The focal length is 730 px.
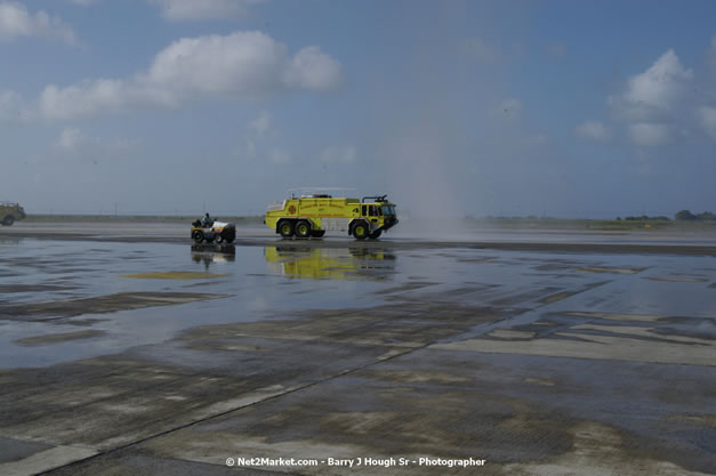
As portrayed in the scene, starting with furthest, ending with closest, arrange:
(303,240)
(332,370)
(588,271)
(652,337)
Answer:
(303,240) → (588,271) → (652,337) → (332,370)

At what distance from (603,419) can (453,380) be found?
1.91 meters

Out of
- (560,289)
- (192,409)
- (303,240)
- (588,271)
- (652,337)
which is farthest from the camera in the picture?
(303,240)

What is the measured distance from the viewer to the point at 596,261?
27.5 metres

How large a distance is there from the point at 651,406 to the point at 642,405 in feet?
0.27

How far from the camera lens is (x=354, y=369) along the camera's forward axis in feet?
28.8

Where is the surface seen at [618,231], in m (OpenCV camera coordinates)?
(27.31, -0.72, 76.94)

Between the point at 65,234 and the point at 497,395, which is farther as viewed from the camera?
the point at 65,234

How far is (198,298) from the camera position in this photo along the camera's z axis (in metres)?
15.9

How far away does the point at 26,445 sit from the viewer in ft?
19.1

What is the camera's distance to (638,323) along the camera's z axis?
494 inches

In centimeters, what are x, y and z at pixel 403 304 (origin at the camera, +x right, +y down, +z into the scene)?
(94, 136, 1505)

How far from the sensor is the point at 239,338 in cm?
1093

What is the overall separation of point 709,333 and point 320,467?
27.7ft

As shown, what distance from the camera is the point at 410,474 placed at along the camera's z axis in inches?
206

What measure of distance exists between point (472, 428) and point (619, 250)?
31.5 metres

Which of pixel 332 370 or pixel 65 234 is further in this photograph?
pixel 65 234

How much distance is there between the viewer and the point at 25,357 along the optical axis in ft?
30.8

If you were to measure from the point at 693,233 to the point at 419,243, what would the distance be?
134 feet

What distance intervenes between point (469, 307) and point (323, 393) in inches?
292

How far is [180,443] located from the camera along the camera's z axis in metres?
5.88

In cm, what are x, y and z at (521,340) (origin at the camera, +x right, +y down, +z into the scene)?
(240, 151, 1079)

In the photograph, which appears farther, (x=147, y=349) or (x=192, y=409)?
(x=147, y=349)
